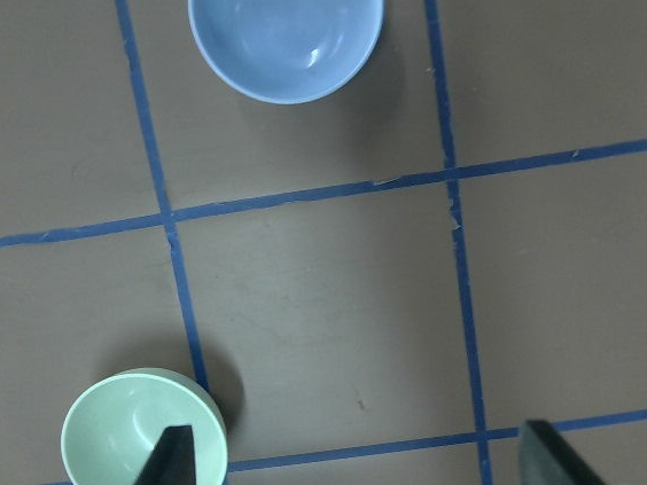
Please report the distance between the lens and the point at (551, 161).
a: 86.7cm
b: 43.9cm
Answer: b
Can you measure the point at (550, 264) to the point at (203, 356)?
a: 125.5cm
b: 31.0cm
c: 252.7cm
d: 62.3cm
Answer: b
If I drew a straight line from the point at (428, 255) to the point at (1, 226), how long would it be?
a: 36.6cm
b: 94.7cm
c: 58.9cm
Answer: a
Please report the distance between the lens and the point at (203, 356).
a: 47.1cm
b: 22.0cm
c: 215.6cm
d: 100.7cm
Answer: a
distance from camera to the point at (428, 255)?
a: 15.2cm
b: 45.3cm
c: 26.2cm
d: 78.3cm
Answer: b
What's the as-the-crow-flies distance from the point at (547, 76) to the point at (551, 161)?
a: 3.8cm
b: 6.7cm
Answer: b
